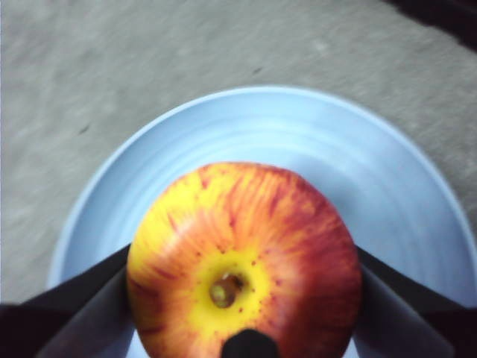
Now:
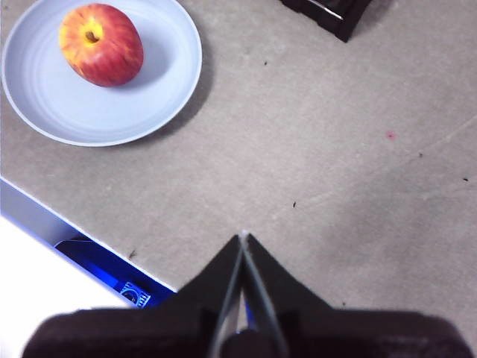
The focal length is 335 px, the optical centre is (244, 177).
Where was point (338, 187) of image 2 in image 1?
out of view
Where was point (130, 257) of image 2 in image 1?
out of view
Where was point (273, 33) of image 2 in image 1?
out of view
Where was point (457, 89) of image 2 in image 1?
out of view
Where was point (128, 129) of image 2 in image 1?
out of view
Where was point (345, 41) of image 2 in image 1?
out of view
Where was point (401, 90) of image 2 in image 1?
out of view
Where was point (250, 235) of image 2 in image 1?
on the gripper
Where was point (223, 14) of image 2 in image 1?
out of view
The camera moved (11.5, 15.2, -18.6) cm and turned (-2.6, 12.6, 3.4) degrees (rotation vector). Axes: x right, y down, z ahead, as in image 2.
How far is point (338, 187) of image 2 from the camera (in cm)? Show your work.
In image 1: out of view, so can't triangulate
Depth by eye ≈ 34.8 cm
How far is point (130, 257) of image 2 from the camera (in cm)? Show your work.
In image 1: out of view, so can't triangulate
Depth by eye ≈ 31.5 cm
